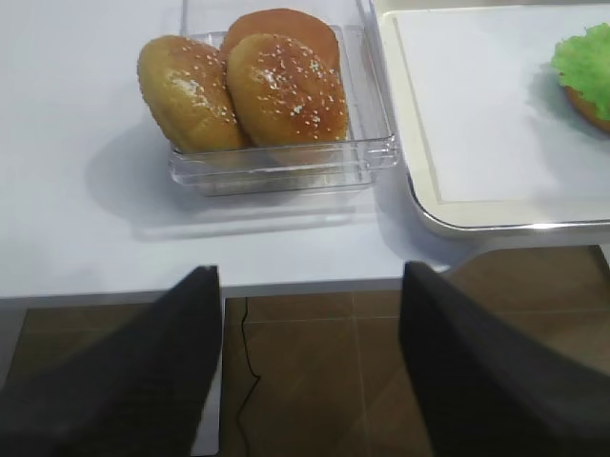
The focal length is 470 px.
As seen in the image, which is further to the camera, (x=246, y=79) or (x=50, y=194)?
(x=50, y=194)

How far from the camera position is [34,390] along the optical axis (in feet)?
0.206

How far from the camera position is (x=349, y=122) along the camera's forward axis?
30.8 centimetres

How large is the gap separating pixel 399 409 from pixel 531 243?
0.828 metres

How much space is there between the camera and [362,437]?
980mm

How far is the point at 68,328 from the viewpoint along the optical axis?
1090mm

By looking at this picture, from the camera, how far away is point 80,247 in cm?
29.5

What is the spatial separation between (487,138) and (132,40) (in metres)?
0.300

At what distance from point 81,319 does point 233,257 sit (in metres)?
0.967

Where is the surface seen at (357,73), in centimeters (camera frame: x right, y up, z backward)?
(4.1, 10.6, -37.0)

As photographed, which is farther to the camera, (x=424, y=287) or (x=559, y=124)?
(x=559, y=124)

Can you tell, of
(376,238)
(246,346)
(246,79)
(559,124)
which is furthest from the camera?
(246,346)

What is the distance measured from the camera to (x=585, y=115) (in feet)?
1.155

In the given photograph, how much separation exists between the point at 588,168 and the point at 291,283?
228 millimetres

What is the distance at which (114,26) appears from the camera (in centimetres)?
40.8

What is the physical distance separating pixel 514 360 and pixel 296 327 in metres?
1.054

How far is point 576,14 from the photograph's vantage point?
426mm

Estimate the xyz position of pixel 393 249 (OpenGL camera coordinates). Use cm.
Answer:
(5.6, -2.7, -29.8)

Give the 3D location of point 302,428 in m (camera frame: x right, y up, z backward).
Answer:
(-0.007, -0.465, -0.984)

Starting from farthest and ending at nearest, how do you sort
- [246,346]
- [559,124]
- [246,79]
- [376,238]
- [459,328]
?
[246,346] > [559,124] > [376,238] > [246,79] > [459,328]

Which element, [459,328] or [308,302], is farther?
[308,302]

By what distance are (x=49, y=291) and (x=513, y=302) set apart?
1.096 m

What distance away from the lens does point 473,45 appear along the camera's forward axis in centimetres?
39.8
